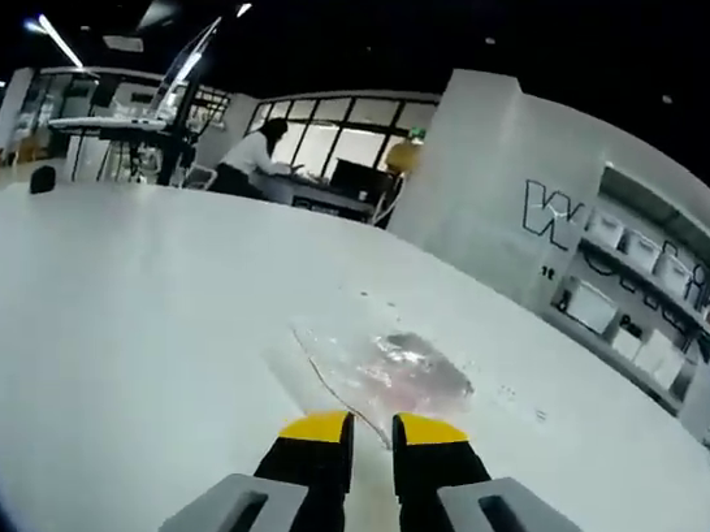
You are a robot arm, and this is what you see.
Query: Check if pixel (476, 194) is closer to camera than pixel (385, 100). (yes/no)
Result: Yes
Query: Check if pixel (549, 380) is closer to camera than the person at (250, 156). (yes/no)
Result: Yes
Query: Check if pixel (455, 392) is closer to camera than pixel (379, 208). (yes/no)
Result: Yes
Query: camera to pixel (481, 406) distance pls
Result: 18.6 centimeters, roughly.
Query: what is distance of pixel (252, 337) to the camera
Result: 17.4 centimeters or so.
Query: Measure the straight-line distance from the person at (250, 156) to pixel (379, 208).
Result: Best guess: 130.8 centimeters.
